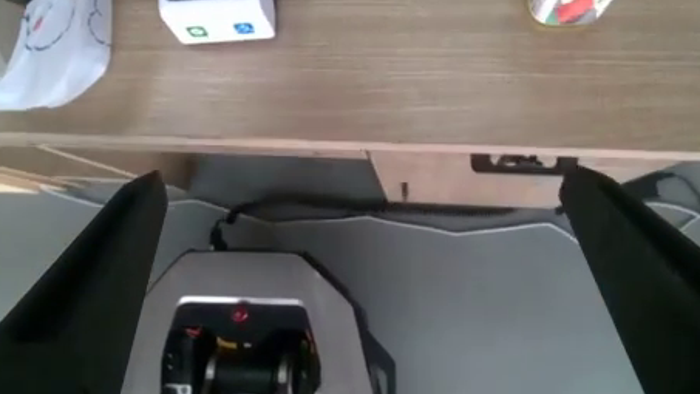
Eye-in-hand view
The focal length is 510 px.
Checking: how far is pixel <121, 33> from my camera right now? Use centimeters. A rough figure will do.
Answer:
I'd estimate 50 cm.
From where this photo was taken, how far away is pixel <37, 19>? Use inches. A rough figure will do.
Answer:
16 in.
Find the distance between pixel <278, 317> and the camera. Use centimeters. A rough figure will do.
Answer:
The camera is 96 cm from pixel <278, 317>.
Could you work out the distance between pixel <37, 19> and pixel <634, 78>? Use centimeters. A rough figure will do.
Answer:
That's roughly 50 cm.
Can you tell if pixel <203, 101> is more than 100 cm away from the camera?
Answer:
no
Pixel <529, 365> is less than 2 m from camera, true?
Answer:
yes
